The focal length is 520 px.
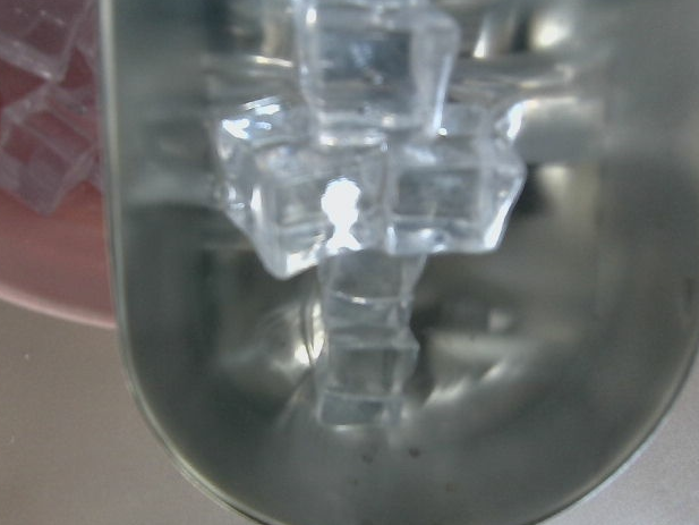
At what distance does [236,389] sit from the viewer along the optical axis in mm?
100

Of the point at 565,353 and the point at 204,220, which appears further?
the point at 565,353

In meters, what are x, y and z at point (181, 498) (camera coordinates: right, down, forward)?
(-0.077, 0.109, 0.240)

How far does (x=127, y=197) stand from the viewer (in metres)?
0.094

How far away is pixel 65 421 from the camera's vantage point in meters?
0.218

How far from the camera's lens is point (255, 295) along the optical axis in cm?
10.6

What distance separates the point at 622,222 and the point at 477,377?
0.182ft

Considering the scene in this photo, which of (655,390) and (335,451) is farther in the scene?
(655,390)

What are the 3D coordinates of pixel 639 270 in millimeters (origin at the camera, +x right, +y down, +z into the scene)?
(72, 2, 130)

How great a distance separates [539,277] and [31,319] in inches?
7.37

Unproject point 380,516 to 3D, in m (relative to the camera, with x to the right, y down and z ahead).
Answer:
(0.005, 0.044, 0.091)

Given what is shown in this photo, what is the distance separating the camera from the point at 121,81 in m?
0.091

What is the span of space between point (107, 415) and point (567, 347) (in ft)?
0.615

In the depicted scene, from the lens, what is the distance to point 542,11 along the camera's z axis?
115 mm

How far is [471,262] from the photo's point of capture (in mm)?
119

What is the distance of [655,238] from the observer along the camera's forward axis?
130 mm

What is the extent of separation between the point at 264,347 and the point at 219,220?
0.027 m

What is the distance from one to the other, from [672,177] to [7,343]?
0.232 metres

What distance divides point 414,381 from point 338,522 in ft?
0.106

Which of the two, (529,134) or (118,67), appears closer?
(118,67)

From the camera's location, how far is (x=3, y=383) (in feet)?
0.680
